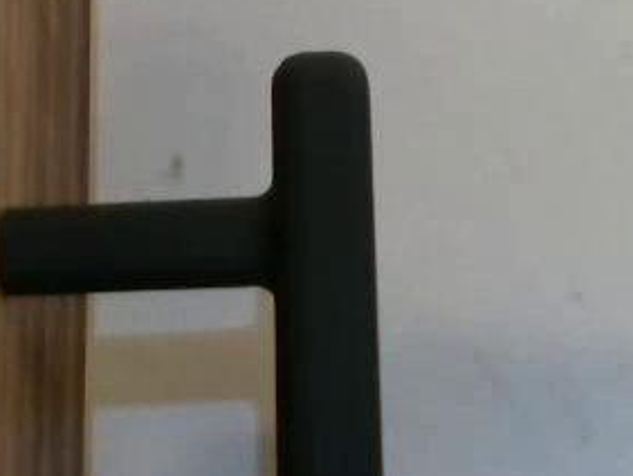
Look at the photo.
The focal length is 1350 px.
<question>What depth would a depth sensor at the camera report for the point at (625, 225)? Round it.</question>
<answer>~26cm</answer>
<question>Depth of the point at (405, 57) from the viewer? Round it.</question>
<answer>~28cm</answer>
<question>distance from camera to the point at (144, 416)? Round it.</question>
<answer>~26cm</answer>
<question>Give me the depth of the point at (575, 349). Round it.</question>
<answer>~26cm</answer>
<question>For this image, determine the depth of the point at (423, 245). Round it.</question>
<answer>~26cm</answer>
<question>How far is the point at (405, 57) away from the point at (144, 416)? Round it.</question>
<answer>~9cm</answer>
